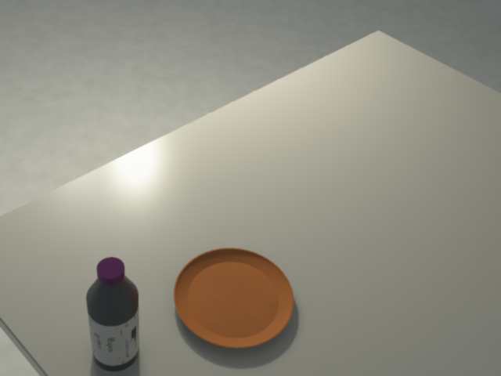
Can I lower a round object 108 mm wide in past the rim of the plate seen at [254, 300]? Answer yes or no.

Yes.

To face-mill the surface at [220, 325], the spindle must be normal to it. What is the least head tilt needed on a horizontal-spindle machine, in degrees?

Approximately 90 degrees.

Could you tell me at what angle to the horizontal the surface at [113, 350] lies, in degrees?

Approximately 90 degrees.

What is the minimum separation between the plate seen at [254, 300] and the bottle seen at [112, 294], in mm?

Approximately 63 mm.

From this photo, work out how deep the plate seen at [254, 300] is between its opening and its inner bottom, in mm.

Approximately 9 mm.

